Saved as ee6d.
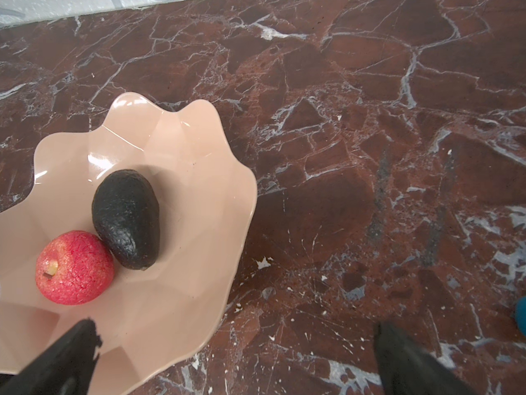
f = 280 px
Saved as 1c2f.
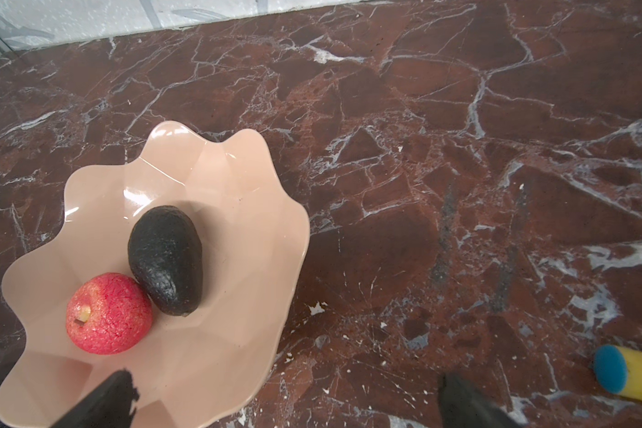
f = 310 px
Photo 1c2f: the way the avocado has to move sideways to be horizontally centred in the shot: right.
